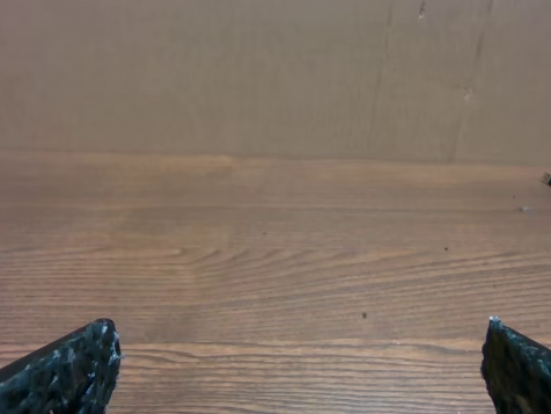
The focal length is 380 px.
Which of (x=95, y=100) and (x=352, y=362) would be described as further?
(x=95, y=100)

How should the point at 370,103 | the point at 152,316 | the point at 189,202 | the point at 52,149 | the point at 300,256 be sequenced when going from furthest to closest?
the point at 52,149
the point at 370,103
the point at 189,202
the point at 300,256
the point at 152,316

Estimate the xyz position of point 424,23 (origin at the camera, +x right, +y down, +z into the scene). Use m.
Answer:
(0.215, -0.265, 0.526)

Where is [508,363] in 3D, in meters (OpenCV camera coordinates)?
(0.052, 0.035, 0.080)

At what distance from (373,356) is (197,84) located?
460mm

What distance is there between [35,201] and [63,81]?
0.200m

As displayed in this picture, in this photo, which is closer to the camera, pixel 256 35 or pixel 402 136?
pixel 256 35

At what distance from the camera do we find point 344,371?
27.7cm

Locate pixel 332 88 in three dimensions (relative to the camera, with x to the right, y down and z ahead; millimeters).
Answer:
(89, -182, 574)

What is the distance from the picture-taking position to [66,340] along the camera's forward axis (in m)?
0.082

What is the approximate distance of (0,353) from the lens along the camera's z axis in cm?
29.5

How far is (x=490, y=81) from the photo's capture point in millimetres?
561

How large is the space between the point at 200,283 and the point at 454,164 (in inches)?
18.59

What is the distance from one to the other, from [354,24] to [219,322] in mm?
446

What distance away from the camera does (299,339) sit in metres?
0.303

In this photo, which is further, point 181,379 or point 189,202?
point 189,202

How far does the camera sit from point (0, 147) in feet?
2.079

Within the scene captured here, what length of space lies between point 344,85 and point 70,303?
45.5 cm

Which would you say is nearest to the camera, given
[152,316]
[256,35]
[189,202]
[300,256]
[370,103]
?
[152,316]

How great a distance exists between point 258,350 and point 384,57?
1.500 feet

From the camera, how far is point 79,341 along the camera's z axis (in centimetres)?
8.3

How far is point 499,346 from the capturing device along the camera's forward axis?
0.084m

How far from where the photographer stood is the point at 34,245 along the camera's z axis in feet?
1.347
